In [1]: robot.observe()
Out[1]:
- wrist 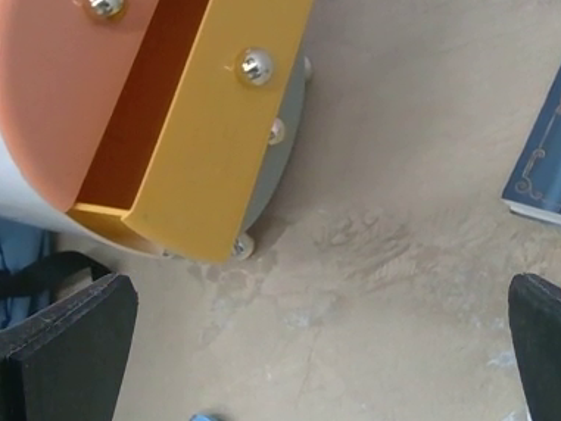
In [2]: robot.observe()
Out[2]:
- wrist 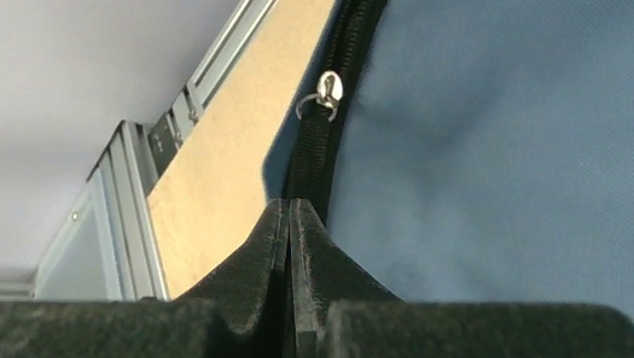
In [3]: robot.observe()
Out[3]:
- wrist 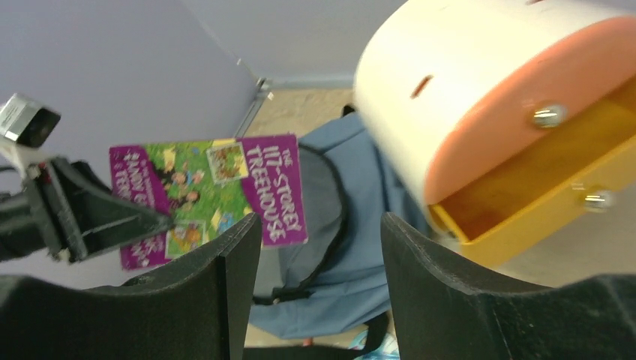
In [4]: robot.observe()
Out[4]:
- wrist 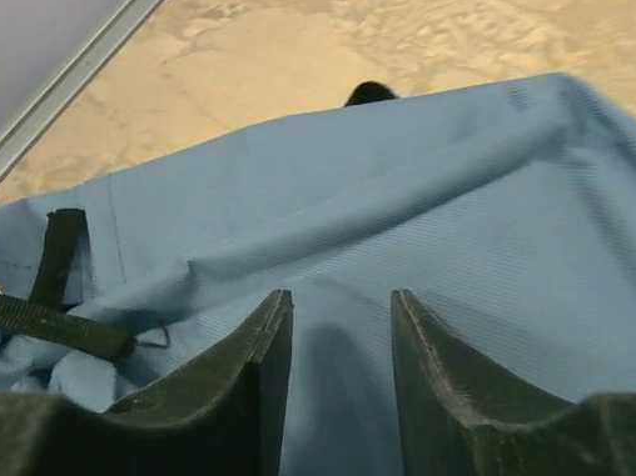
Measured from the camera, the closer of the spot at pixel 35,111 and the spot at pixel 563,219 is the spot at pixel 563,219.
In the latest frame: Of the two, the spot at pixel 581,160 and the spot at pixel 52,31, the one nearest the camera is the spot at pixel 581,160.
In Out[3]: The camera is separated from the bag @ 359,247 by 443 millimeters.
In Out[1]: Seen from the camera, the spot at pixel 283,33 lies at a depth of 400 millimeters.
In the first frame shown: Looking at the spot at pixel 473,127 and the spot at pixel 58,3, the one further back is the spot at pixel 473,127.
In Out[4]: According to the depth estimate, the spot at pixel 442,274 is 160 millimeters from the camera.
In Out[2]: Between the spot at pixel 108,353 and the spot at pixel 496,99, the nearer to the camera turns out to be the spot at pixel 108,353.
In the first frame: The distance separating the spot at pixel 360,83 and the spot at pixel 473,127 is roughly 108 millimeters.
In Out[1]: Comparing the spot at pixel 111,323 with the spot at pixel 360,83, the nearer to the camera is the spot at pixel 111,323.
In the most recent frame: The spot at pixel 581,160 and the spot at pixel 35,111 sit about 403 millimeters from each other.
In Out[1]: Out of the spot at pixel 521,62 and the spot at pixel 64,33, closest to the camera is the spot at pixel 64,33.
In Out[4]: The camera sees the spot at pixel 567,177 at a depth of 166 millimeters.
